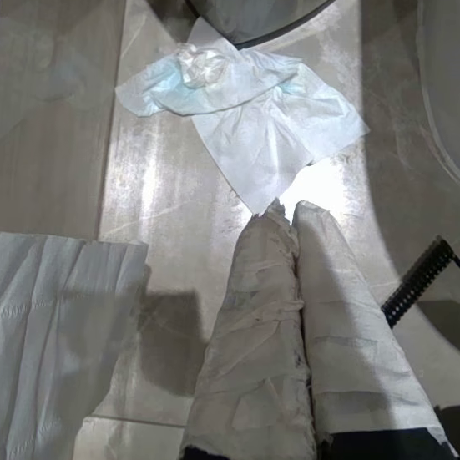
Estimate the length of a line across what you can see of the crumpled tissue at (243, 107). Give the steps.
Actual size ≈ 13.9 cm
Endpoints: (208, 151), (286, 55)
Size in pixels = √((286 - 208)² + (151 - 55)²) = 124 px
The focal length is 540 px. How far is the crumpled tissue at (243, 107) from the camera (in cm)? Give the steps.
Distance from the camera = focal length · actual size / size in pixels = 540 · 13.9 / 124 = 60.5 cm
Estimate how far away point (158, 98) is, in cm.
61.3
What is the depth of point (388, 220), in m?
0.616
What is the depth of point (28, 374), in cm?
18.9
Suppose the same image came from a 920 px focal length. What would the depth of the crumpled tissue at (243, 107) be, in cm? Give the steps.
Distance from the camera = focal length · actual size / size in pixels = 920 · 13.9 / 124 = 103.1 cm
